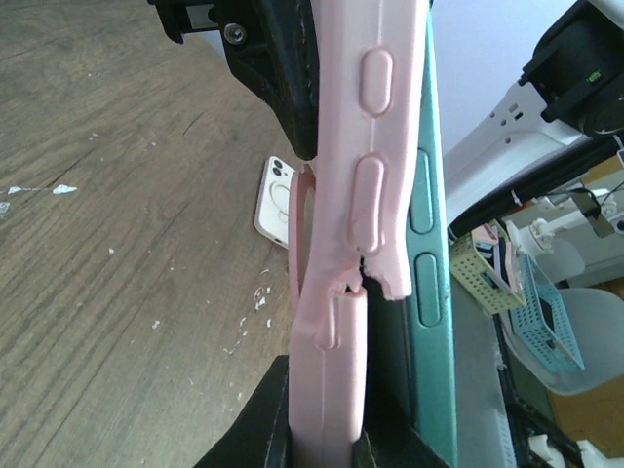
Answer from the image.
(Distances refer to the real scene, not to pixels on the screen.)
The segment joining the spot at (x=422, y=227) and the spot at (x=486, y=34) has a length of 68.0 centimetres.
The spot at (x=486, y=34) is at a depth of 61.0 centimetres.
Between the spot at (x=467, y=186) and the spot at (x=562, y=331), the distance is 95.3 centimetres.
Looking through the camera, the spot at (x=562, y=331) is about 109.9 centimetres away.
